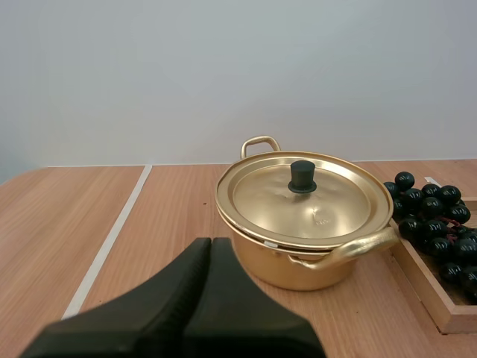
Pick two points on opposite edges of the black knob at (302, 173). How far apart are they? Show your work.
True size ≈ 3.2 cm
Edges: (302, 160), (302, 193)
Apparent size = 193 - 160 = 33 px
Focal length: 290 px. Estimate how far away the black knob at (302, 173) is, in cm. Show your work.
Depth = focal length × true size / apparent size = 290 × 3.2 / 33 = 28.1 cm
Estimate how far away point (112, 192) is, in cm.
42.8
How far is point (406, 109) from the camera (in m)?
0.45
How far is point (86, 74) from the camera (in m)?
0.42
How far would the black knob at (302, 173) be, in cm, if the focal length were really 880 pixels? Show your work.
Depth = focal length × true size / apparent size = 880 × 3.2 / 33 = 85.3 cm
